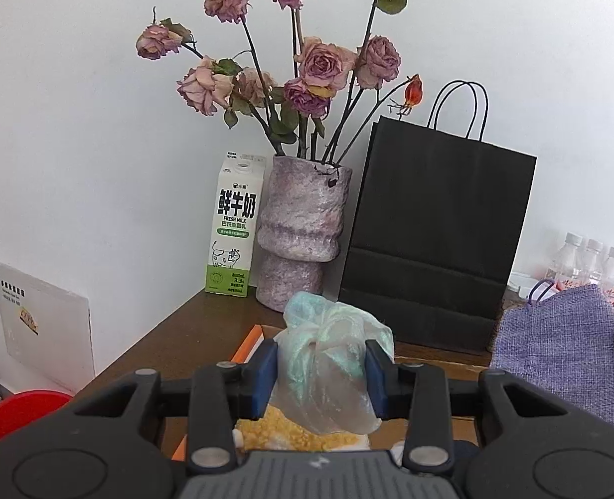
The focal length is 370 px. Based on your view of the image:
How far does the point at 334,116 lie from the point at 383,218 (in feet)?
0.59

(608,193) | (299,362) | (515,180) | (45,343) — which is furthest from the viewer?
(45,343)

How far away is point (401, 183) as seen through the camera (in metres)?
0.53

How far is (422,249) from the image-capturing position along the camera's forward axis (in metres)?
0.54

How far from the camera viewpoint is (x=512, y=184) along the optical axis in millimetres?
490

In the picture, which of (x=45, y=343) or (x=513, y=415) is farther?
(x=45, y=343)

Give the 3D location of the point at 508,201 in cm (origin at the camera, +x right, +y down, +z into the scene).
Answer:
(30.0, -7.4, 49.6)

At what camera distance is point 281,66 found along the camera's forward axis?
61.8 cm

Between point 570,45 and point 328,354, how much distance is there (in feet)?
2.53

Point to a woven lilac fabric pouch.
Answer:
(573,357)

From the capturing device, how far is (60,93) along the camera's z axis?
0.70 metres

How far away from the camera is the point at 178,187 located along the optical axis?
69.7 centimetres

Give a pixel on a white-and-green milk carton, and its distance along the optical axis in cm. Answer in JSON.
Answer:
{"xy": [233, 228], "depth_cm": 59.3}

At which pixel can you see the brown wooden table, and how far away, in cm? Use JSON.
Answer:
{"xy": [205, 337], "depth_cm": 47.3}

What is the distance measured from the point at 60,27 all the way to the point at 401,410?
106.4 centimetres

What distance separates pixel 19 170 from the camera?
0.76 meters

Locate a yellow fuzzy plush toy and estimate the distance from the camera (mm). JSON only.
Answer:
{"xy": [274, 429], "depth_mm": 250}

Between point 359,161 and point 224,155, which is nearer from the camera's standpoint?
point 359,161

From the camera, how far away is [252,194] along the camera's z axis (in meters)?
0.58

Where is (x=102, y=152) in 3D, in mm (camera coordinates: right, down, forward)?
(-448, -214, 710)

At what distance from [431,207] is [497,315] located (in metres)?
0.21
